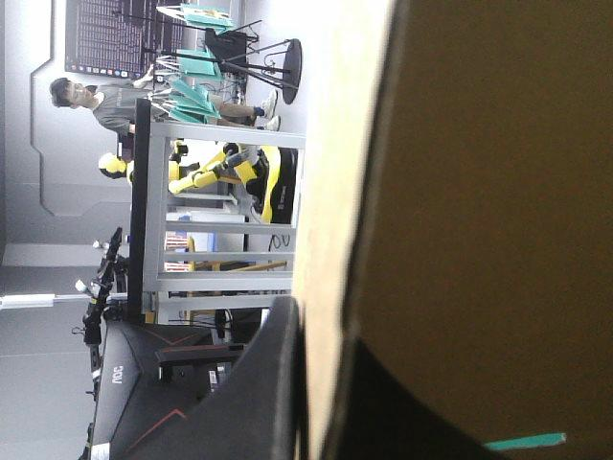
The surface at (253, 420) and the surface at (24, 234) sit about 522 centimetres from each other.
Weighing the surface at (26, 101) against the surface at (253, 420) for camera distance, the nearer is the surface at (253, 420).
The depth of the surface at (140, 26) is 451 centimetres.
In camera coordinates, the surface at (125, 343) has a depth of 175 centimetres.
